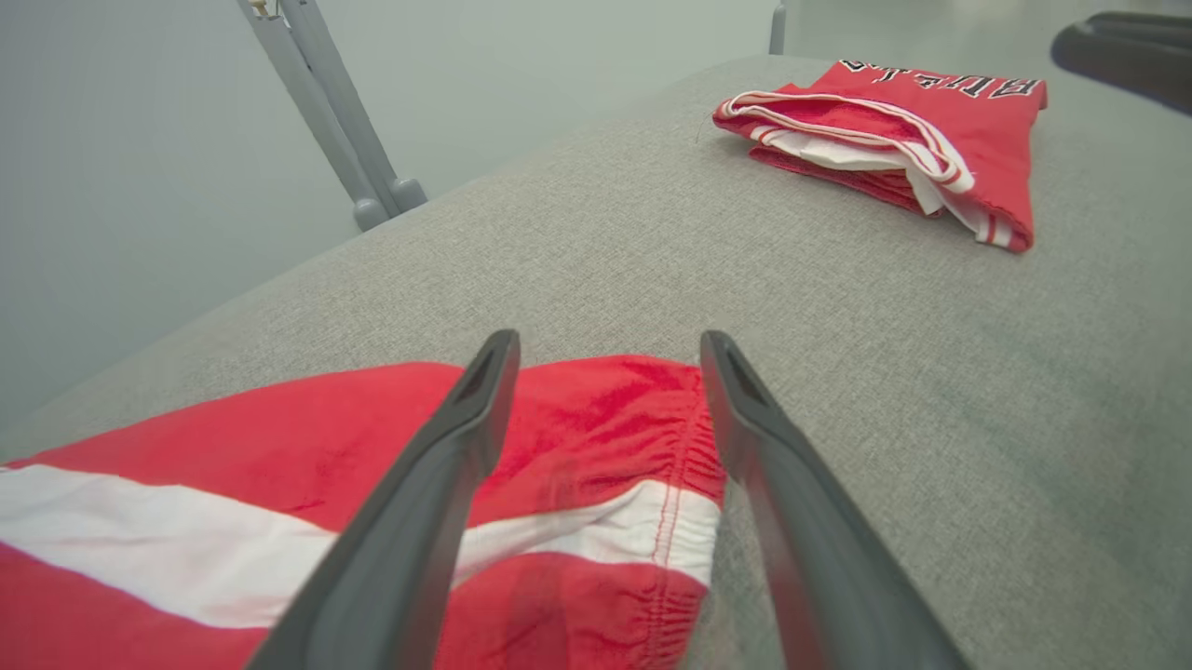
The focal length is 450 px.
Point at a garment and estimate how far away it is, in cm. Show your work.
Position in the image: (925, 159)
Edges: (749, 138), (1030, 166)
Size in pixels = √((1030 - 749)² + (166 - 138)²) = 282 px
Physical size ≈ 16.4 cm
Distance from the camera = focal length × physical size / size in pixels = 450 × 16.4 / 282 = 26.2 cm
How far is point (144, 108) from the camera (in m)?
0.414
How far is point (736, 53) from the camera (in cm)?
96.2
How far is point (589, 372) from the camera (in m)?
0.171
